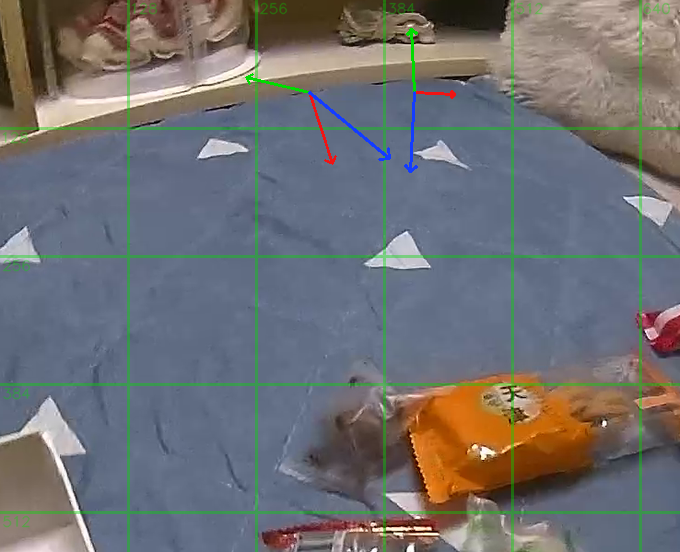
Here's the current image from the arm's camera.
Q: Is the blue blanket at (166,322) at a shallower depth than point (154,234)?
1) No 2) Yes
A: 2
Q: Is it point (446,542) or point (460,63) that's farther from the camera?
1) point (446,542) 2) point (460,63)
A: 2
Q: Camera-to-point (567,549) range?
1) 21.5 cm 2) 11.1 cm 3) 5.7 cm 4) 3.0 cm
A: 1
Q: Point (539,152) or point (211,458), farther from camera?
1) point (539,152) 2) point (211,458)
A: 1
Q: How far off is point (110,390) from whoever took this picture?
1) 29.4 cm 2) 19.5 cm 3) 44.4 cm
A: 1
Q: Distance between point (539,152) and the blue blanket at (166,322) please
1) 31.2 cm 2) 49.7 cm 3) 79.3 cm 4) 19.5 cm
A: 1
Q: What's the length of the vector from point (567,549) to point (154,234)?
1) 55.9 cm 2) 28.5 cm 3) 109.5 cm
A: 2
